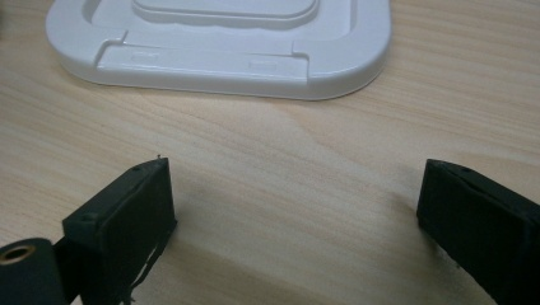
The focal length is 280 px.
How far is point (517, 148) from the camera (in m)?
0.112
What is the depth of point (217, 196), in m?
0.103
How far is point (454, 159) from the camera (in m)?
0.110
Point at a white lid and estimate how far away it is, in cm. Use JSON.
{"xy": [293, 48], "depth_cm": 12.2}
